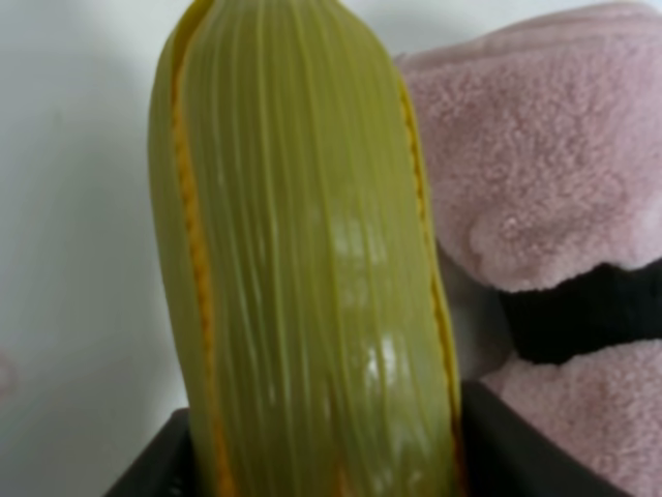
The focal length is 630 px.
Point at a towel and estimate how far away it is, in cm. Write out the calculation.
Position in the image: (539, 113)
Edges: (525, 23), (581, 274)
Span in the image = √((581 - 525)² + (274 - 23)²) = 257 px
Actual span ≈ 7.6 cm
Distance = focal length · actual span / span in the image = 630 · 7.6 / 257 = 18.6 cm
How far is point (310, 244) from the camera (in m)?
0.081
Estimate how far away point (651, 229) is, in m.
0.180
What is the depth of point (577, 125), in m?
0.176
